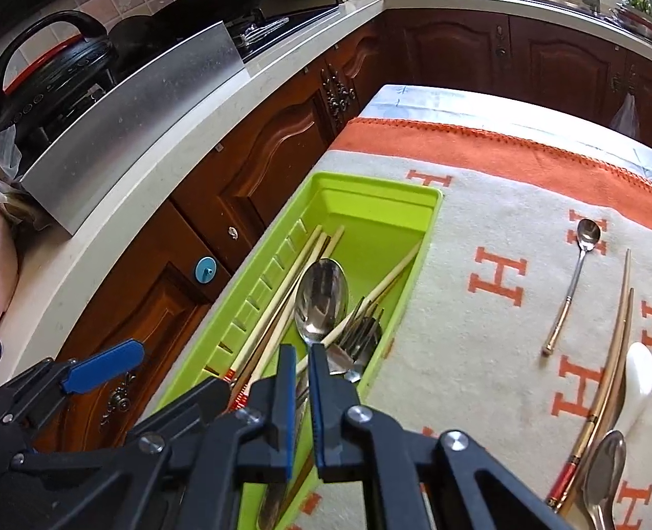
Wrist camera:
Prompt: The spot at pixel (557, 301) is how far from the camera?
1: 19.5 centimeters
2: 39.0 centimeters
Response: 1: 19.5 centimeters

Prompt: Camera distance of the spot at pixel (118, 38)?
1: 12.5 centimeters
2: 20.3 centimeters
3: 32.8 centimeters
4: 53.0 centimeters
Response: 4: 53.0 centimeters

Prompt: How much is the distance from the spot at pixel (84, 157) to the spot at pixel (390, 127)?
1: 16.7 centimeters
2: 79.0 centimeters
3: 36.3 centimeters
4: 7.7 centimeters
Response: 3: 36.3 centimeters

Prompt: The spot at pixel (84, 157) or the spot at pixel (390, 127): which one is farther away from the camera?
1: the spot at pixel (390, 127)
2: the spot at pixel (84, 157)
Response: 1: the spot at pixel (390, 127)

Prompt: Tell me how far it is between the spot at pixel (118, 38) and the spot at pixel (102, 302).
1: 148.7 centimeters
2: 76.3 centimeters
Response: 2: 76.3 centimeters

